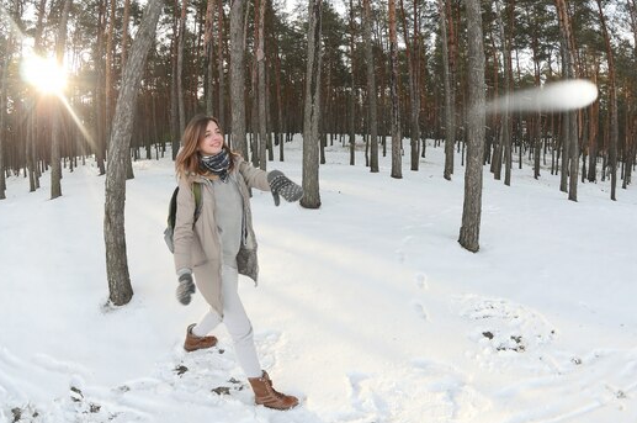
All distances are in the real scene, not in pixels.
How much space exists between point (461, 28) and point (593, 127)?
9956 mm

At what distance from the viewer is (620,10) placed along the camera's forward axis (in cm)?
1787

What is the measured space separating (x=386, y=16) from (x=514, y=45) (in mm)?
7124

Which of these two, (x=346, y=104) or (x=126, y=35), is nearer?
(x=126, y=35)

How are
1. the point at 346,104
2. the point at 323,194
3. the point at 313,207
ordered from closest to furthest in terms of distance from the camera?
the point at 313,207 → the point at 323,194 → the point at 346,104

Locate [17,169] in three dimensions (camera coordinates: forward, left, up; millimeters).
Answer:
(37274, 26074, 3625)

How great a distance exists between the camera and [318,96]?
9515 millimetres

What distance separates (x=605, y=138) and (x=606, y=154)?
2.10 m

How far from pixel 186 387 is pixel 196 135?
216cm

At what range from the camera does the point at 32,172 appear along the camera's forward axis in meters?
19.5

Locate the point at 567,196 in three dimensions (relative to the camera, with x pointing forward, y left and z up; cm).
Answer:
(1653, -942, 56)

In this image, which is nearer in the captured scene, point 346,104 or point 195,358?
point 195,358

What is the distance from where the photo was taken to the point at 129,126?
516 cm

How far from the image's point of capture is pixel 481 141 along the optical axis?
7.23 meters

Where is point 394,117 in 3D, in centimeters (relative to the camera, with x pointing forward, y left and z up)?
(1590, -278, 342)

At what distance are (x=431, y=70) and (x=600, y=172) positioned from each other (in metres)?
15.7

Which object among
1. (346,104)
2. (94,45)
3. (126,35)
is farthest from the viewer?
(346,104)

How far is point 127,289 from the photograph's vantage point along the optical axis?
5.32 m

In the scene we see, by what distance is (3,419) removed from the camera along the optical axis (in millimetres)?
3378

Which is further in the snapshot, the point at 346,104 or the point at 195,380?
the point at 346,104

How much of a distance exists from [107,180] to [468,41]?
5.87 metres

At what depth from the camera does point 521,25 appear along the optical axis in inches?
805

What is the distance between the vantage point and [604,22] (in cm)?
1750
